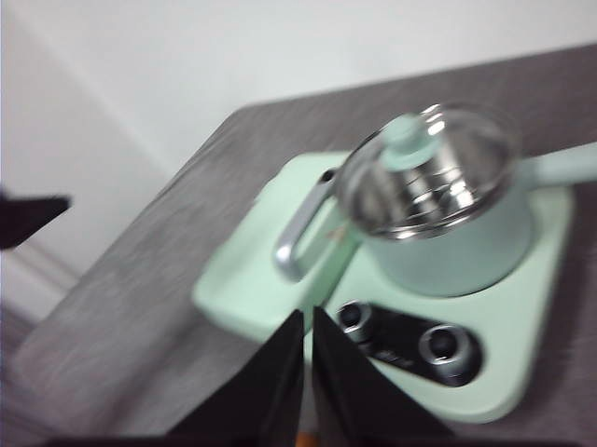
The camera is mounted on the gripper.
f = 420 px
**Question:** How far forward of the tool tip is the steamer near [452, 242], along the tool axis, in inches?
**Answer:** ~7.3 in.

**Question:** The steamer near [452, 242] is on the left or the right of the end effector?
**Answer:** Right.

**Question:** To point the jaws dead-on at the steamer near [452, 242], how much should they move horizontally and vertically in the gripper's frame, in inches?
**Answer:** Right by 4.3 in / down by 2.2 in.

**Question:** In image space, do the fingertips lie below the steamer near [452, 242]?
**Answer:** Yes.

